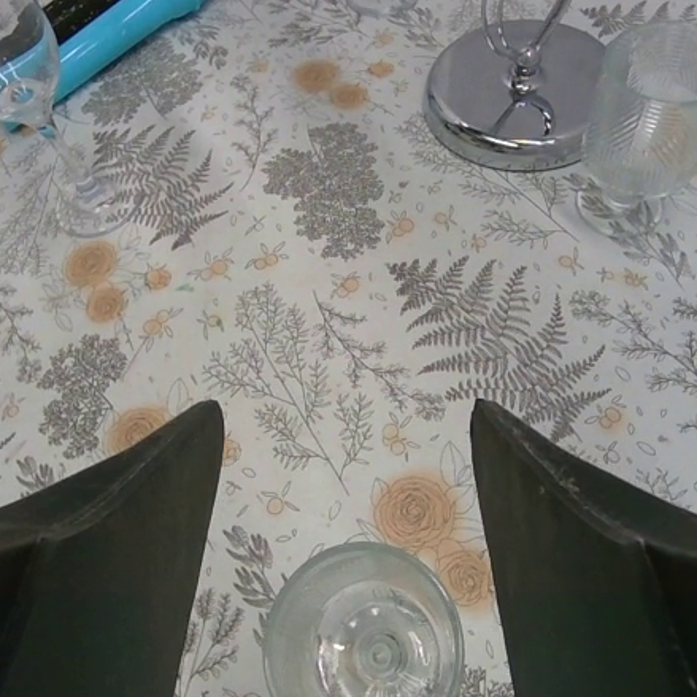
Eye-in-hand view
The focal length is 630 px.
> By how much, and which way, is the floral cloth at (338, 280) off to the side of the gripper (inches)?
left by 0.3
> Forward gap along the gripper's pointing direction between gripper tips and the floral cloth (inches)?
8.4
